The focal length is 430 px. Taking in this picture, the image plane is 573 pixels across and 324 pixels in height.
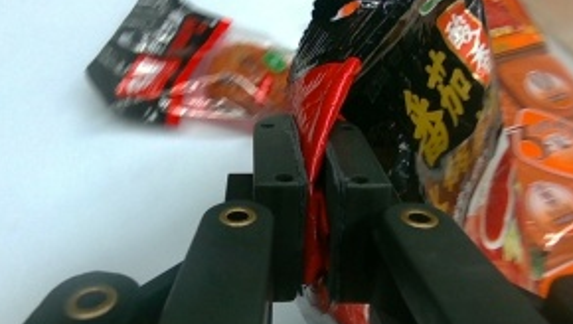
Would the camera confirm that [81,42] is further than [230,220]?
Yes

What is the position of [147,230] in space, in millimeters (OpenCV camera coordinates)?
(-77, 38, 233)

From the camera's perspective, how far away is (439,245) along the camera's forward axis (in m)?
0.068

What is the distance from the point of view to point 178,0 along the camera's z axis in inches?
12.79

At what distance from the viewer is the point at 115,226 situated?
0.760 feet

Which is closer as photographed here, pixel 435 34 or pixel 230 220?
pixel 230 220

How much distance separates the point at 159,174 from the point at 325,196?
0.181 metres

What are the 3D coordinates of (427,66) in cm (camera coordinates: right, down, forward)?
(3.6, -2.5, 11.2)

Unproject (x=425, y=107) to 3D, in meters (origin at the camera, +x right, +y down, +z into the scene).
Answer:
(0.037, -0.014, 0.115)

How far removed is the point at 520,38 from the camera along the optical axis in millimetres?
358

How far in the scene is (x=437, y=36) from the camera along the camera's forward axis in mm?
111

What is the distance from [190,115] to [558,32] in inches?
12.83

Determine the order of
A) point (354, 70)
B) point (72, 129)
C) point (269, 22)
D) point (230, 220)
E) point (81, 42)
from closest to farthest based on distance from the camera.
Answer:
1. point (230, 220)
2. point (354, 70)
3. point (72, 129)
4. point (81, 42)
5. point (269, 22)

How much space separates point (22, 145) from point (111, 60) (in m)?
0.077

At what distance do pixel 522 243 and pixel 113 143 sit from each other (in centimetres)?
25.0

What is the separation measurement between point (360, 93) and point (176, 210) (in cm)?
15.7

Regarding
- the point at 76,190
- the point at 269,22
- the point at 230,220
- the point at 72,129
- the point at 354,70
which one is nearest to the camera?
the point at 230,220

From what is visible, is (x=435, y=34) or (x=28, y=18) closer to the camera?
(x=435, y=34)

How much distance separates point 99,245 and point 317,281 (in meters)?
0.169

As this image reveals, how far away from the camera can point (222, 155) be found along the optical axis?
269mm

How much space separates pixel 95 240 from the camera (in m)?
0.225

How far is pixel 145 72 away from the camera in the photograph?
0.286m

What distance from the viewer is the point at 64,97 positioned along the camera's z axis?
27.4 cm
